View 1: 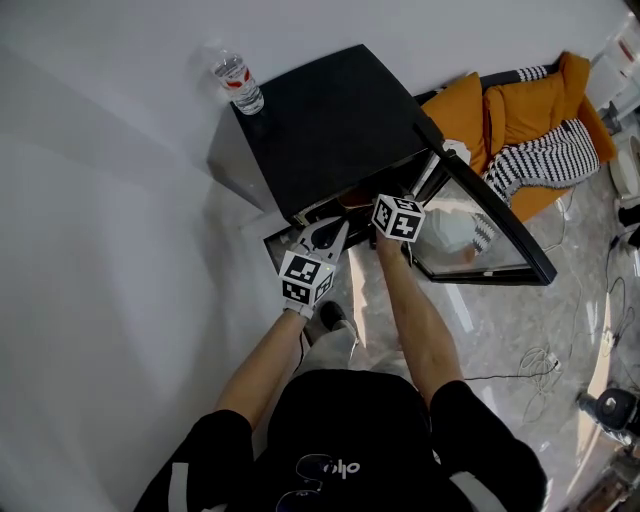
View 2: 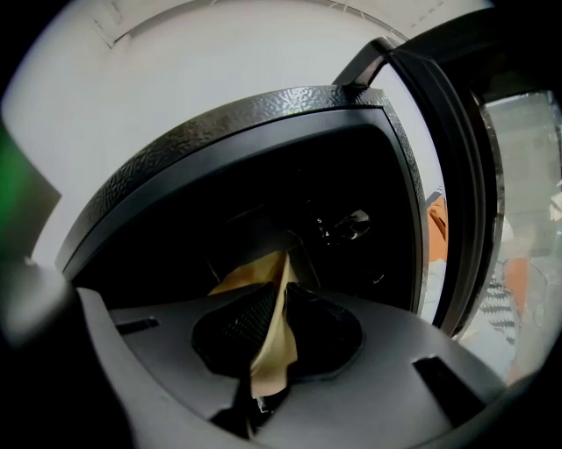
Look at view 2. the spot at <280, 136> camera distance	58 mm.
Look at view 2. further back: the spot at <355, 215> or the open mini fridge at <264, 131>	The spot at <355, 215>.
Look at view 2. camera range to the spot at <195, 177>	53 mm.
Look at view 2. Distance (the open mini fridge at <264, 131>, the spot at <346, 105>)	56 mm.
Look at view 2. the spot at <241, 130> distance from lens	54 mm.
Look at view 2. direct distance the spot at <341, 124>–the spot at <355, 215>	84 mm.
